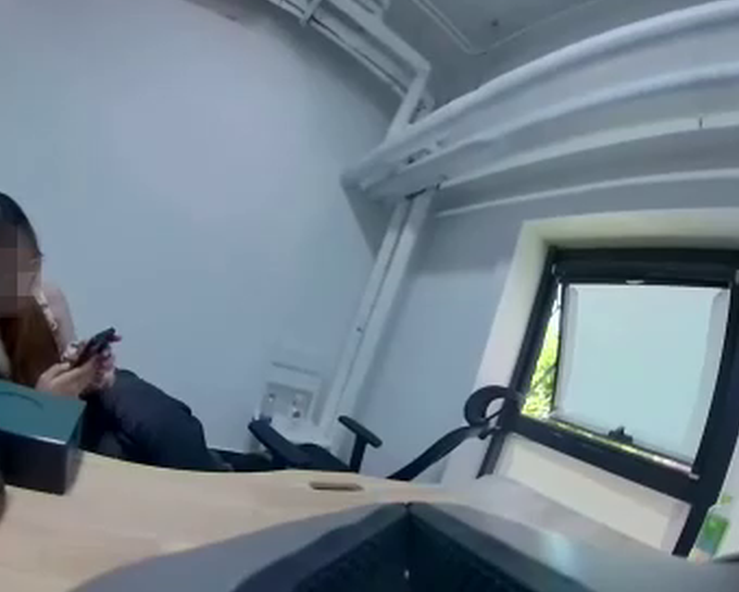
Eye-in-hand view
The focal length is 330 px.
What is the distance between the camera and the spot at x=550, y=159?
1.30m

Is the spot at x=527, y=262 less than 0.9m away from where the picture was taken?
Nope

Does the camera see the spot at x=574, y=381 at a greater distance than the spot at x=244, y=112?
Nope

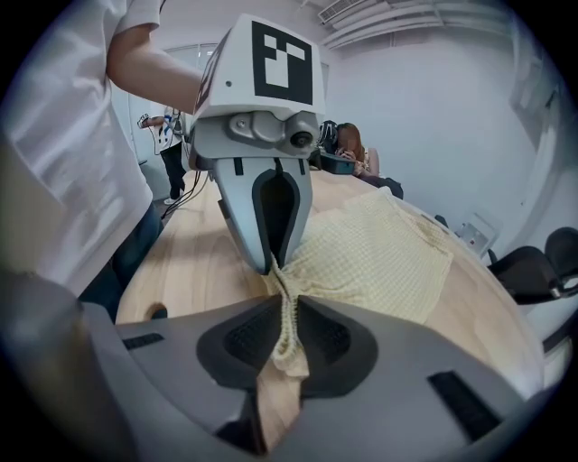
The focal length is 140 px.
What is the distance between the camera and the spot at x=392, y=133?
1.33m

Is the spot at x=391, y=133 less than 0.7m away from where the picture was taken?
Nope

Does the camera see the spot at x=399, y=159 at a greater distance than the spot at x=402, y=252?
Yep

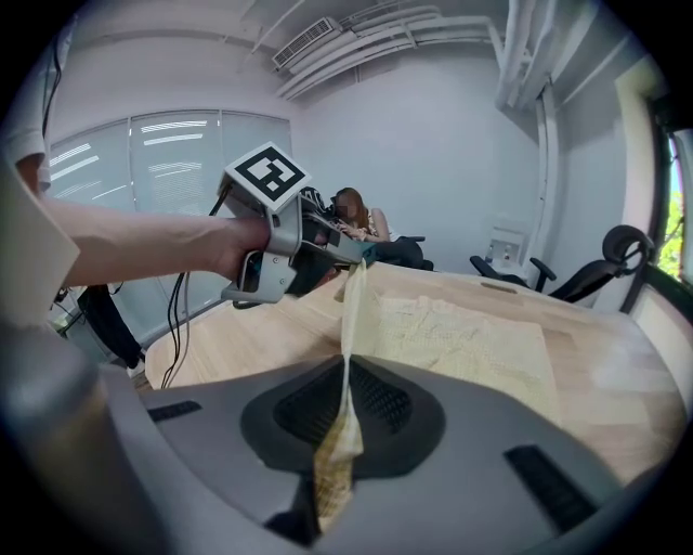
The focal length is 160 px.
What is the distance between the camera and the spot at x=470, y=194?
1.31m

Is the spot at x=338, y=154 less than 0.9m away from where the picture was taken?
Nope

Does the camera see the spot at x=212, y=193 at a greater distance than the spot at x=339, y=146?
Nope

